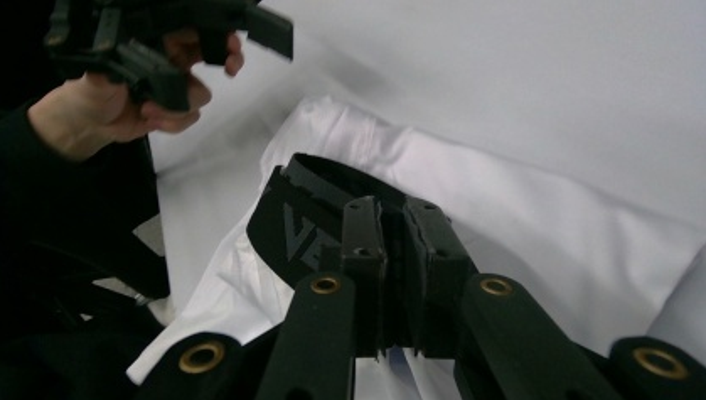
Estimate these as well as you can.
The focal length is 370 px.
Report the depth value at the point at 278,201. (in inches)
6.7 in

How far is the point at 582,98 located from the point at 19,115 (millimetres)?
400 mm

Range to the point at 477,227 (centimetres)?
17.8 cm

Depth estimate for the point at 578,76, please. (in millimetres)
191 mm

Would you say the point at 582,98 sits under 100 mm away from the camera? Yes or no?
No

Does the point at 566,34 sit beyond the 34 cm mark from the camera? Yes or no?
No

